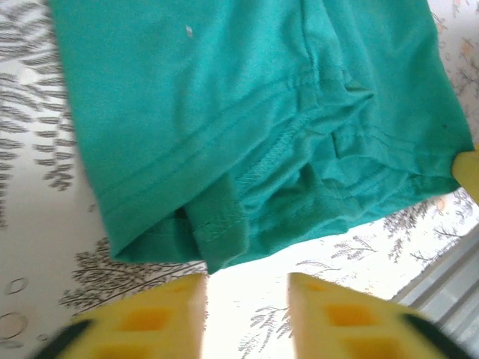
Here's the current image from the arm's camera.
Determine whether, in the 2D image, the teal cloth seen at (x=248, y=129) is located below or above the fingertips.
Above
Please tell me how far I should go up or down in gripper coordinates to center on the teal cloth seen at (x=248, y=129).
1.4 inches up
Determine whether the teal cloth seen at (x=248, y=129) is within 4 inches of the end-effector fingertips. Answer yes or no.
Yes
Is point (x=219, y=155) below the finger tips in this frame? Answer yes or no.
No
